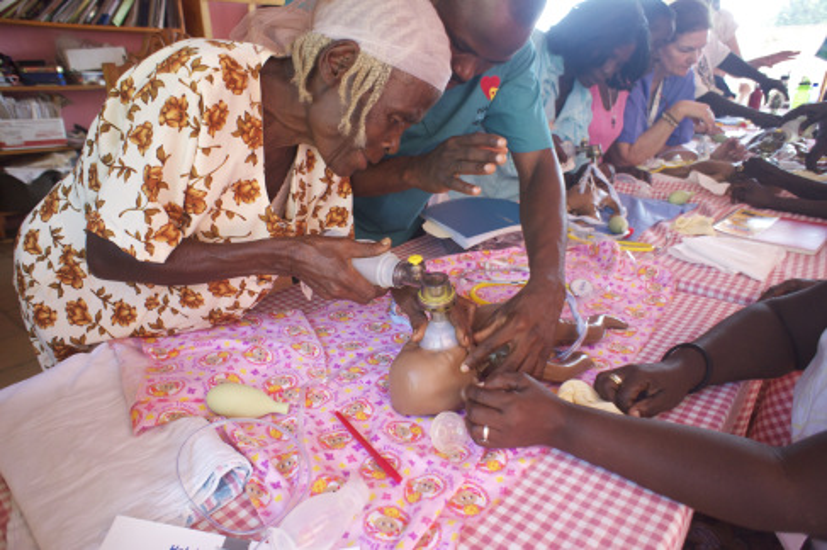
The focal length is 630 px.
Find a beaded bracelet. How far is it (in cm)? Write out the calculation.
Pixel: (705, 362)
Opposite edges: (680, 343), (708, 381)
Span in the image = √((708 − 680)² + (381 − 343)²) = 47 px
Actual span ≈ 7.5 cm
Depth = focal length × actual span / span in the image = 630 × 7.5 / 47 = 100.5 cm
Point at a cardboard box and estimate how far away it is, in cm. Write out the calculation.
Pixel: (94, 58)
Opposite edges: (67, 60), (124, 55)
Span in the image = √((124 − 67)² + (60 − 55)²) = 57 px
Actual span ≈ 32.8 cm
Depth = focal length × actual span / span in the image = 630 × 32.8 / 57 = 362.5 cm
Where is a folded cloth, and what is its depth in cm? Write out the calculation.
Pixel: (731, 255)
Opposite edges: (669, 248), (783, 258)
Span in the image = √((783 − 669)² + (258 − 248)²) = 114 px
Actual span ≈ 26.2 cm
Depth = focal length × actual span / span in the image = 630 × 26.2 / 114 = 144.8 cm
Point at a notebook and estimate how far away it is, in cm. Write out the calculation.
Pixel: (472, 219)
Opposite edges: (425, 223), (518, 216)
Span in the image = √((518 − 425)² + (223 − 216)²) = 93 px
Actual span ≈ 23.4 cm
Depth = focal length × actual span / span in the image = 630 × 23.4 / 93 = 158.5 cm
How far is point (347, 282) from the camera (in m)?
0.986
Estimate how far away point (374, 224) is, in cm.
157.6
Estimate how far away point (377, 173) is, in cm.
135.7
